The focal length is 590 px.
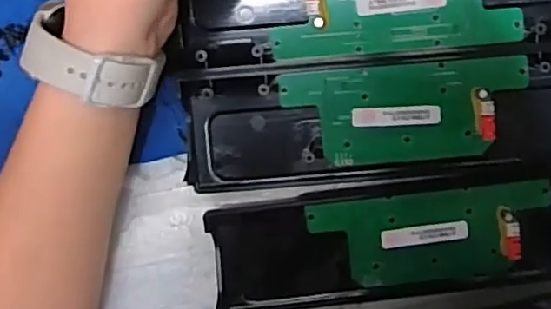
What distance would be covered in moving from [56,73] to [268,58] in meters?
0.108

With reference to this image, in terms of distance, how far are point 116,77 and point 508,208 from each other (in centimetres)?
21.4

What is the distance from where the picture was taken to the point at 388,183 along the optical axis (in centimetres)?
34.0

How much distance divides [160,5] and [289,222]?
140 mm

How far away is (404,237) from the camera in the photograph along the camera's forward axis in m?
0.336

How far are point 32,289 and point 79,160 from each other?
2.67 inches

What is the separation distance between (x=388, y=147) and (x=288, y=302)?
0.356ft

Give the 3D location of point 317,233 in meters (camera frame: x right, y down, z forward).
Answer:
(0.026, 0.043, 0.344)

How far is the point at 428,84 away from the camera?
0.320 metres

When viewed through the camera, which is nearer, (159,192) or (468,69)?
(468,69)

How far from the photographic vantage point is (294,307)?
0.363m

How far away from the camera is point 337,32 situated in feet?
1.057

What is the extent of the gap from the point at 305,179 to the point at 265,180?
0.90 inches

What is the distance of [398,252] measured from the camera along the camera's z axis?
33.8cm

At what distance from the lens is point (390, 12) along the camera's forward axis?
0.315 m

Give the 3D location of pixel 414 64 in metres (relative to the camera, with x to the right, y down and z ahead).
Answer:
(0.078, -0.050, 0.318)

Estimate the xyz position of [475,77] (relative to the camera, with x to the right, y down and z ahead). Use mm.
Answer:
(111, -42, 313)

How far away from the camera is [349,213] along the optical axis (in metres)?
0.337

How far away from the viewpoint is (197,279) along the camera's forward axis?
1.228 feet

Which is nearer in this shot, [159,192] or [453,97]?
[453,97]
